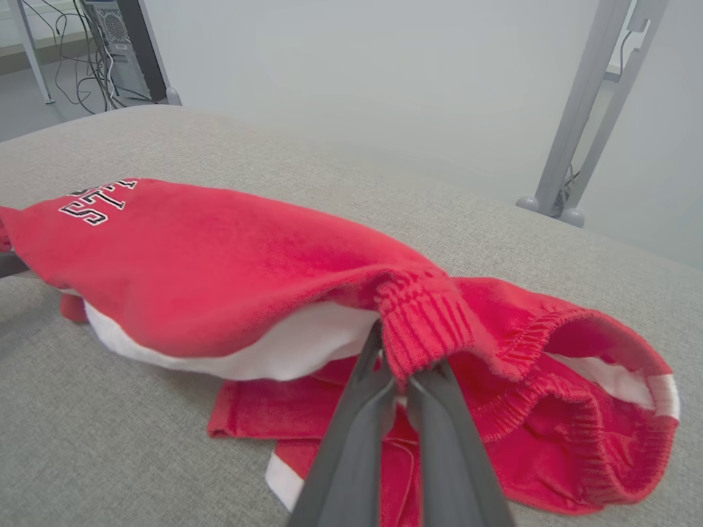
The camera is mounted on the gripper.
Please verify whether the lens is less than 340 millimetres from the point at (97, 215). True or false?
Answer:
true
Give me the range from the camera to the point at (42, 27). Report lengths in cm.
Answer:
I'd estimate 167.5 centimetres.
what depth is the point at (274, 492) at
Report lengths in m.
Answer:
The depth is 0.155 metres.
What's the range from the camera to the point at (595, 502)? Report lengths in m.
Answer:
I'd estimate 0.136 metres.
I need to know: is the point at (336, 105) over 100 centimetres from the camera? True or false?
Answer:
false
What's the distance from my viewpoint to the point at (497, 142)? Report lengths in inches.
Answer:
Somewhere near 23.1 inches.
